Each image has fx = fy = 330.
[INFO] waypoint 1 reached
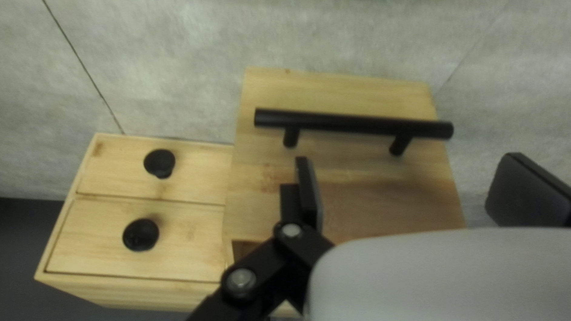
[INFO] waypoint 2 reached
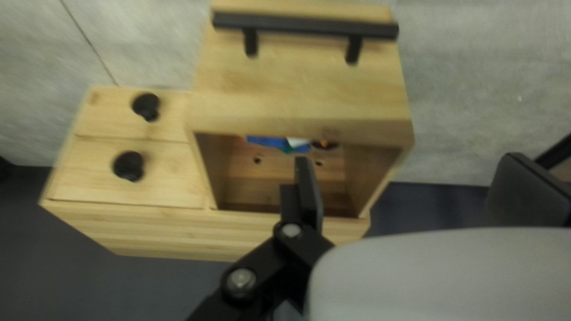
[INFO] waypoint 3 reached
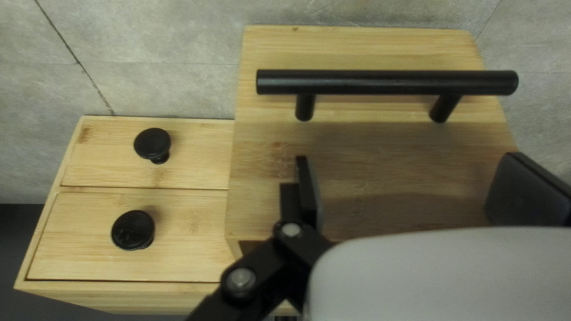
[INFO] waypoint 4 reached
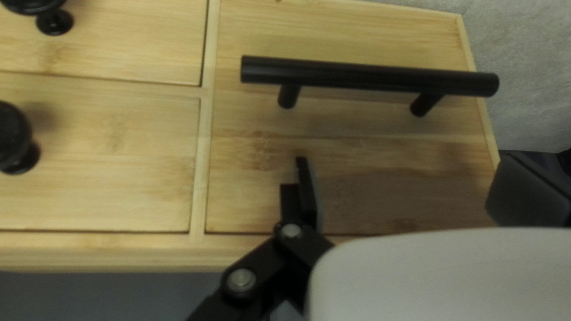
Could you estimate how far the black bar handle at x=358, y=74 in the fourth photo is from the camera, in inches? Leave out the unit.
6.1
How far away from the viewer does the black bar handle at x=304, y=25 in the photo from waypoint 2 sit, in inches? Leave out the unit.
8.9
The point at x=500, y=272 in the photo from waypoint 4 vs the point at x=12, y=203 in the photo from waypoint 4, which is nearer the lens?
point at x=500, y=272 in the photo from waypoint 4
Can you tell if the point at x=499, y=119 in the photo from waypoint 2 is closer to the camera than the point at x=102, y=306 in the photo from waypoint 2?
yes
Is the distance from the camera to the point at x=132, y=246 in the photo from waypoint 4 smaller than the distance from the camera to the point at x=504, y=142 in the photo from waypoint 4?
yes
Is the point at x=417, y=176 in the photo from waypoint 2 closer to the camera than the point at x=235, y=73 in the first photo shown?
no
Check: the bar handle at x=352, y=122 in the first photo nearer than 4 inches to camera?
no
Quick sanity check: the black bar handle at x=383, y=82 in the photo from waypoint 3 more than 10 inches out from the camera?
no
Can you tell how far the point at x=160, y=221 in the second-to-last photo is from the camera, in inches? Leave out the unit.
10.4
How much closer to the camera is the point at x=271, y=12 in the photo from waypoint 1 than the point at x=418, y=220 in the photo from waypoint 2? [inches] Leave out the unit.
15.8
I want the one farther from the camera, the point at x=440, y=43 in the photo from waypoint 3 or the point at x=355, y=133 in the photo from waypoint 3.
point at x=440, y=43 in the photo from waypoint 3
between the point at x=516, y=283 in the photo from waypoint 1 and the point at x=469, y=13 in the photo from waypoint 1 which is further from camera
point at x=469, y=13 in the photo from waypoint 1
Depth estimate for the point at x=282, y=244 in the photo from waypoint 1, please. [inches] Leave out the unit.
4.0
